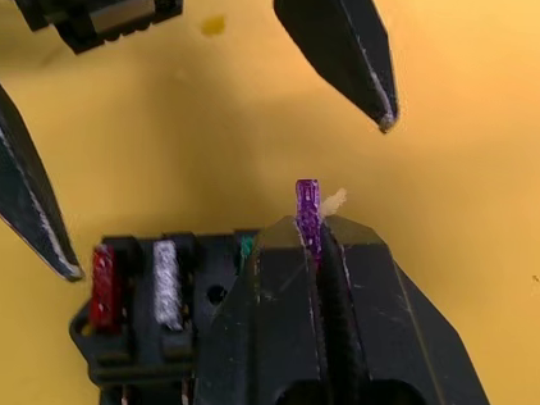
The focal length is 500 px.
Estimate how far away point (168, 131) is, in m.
0.174
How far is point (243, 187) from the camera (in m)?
0.162
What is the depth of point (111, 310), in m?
0.127
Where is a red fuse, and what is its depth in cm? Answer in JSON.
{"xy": [106, 290], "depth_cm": 12.8}
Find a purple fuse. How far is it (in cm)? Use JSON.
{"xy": [309, 199], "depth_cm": 9.9}
